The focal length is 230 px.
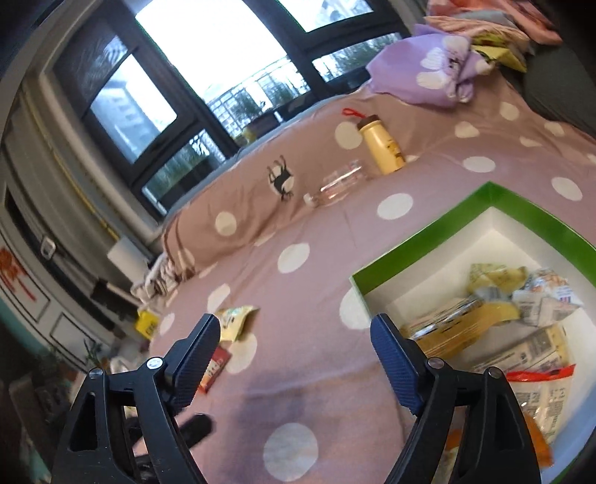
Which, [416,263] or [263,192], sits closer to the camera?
[416,263]

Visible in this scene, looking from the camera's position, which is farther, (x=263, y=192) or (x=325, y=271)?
(x=263, y=192)

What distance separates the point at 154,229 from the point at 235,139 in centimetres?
72.7

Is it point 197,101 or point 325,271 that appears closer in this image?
point 325,271

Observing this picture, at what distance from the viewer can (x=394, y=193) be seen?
38.5 centimetres

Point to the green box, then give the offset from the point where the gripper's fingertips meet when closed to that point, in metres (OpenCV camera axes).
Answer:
(421, 246), offset (0.125, -0.045, 0.078)

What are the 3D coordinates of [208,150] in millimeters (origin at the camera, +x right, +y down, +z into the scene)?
(-493, -587, 1134)

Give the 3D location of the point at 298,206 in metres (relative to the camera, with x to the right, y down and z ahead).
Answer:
(0.006, -0.120, 0.565)

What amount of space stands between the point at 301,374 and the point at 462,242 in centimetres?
24.1

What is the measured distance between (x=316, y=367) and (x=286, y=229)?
0.336m

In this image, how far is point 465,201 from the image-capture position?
188 millimetres

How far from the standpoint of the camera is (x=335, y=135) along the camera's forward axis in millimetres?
490

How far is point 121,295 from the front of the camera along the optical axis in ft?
3.535

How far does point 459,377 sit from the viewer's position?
61mm

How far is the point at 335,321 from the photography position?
0.273 metres

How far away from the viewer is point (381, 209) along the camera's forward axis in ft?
1.235

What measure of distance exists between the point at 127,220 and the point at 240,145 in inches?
32.00

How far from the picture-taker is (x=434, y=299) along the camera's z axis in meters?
0.211
